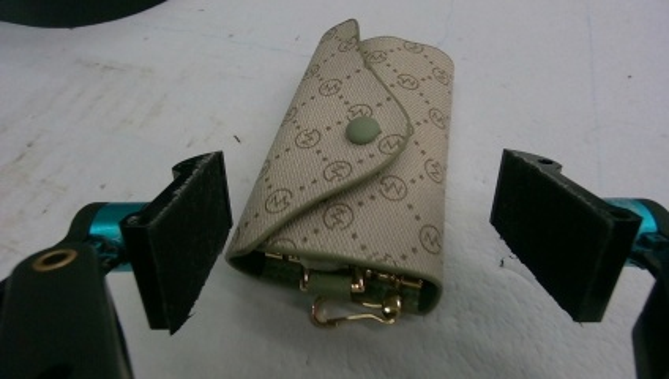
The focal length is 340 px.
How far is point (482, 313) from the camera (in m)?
0.104
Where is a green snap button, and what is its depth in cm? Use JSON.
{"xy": [363, 130], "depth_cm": 10.2}
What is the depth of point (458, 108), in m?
0.152
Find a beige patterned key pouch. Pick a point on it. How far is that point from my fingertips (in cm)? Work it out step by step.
Where the fingertips would meet: pixel (361, 209), depth ≈ 11.2 cm
Beige patterned key pouch: pixel (338, 237), depth ≈ 9.1 cm
Forward = object depth - fingertip depth = 9.1 - 11.2 = -2.1 cm
Right of the fingertips ≈ -0.8 cm
Down from the fingertips ≈ 0.6 cm
Distance = √(forward² + right² + down²) = √((-2.1)² + (-0.8)² + 0.6²) = 2.3 cm
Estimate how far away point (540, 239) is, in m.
0.085
